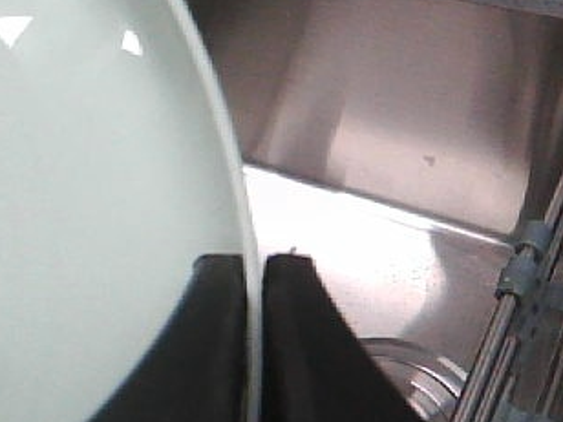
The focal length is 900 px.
### What's the distance from my viewpoint to point (216, 366)? [meters] Answer in a sentence.
The depth is 0.089m.

### need distance point (434, 187) to point (381, 262)
[meters] Tell me briefly.
approx 0.064m

### What depth would a depth sensor at the camera report for point (214, 41)? [meters] Tell me briefly.
About 0.631m.

### In terms of depth, which comes first from the camera: point (434, 187) or point (421, 37)? Answer in a sentence.
Point (421, 37) is nearer the lens.

### Next: point (48, 116) or point (393, 227), which is closer to the camera? Answer in a sentence.
Point (48, 116) is closer to the camera.

### Distance of point (381, 262) from the lens? [meters] Answer in a sentence.
The camera is 0.643m from point (381, 262).

### I'm wondering how far point (48, 116) is from point (421, 37). [meters] Answer in a sentence.
I'd say 0.426m.

